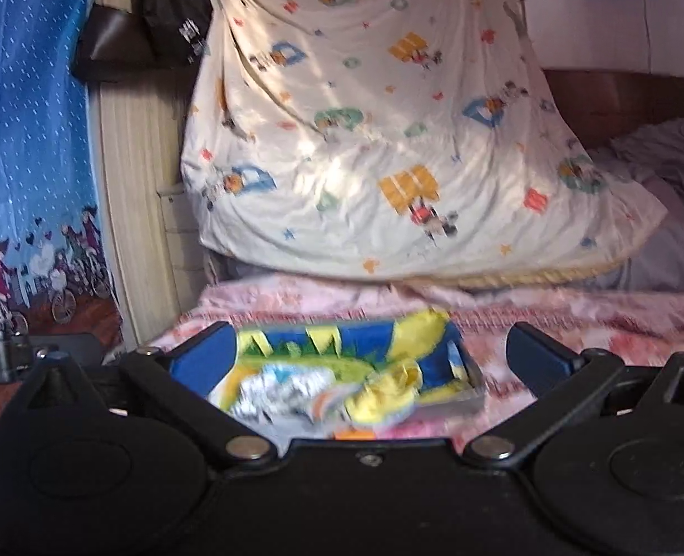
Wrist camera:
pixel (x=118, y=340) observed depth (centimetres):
124.5
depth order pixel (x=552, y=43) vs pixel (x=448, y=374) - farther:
pixel (x=552, y=43)
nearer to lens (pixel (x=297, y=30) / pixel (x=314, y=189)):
pixel (x=314, y=189)
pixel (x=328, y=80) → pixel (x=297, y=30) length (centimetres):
22.3
